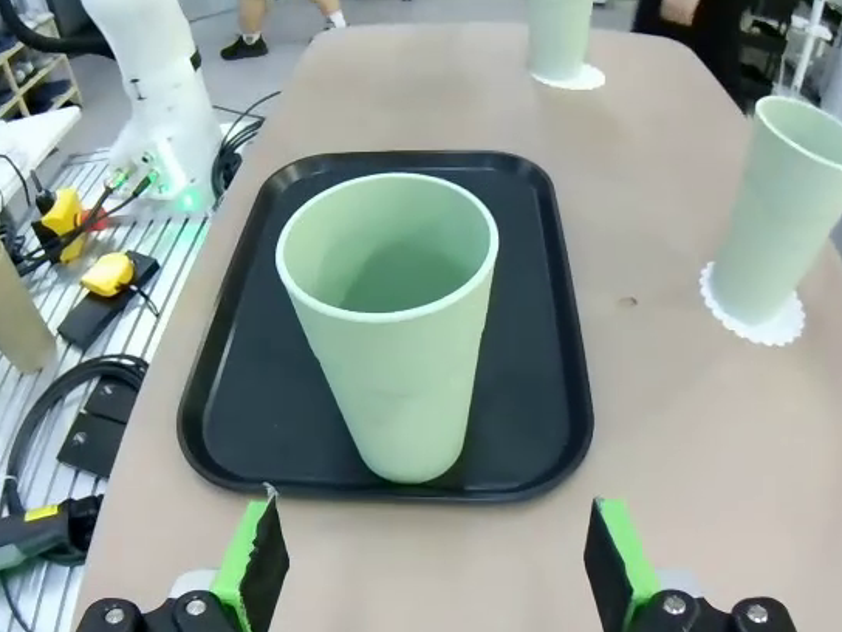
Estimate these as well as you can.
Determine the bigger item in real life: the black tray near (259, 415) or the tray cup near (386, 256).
the black tray
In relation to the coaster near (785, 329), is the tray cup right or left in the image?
left
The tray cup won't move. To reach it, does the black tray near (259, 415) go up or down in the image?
up
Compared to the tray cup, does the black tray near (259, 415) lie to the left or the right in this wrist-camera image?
left
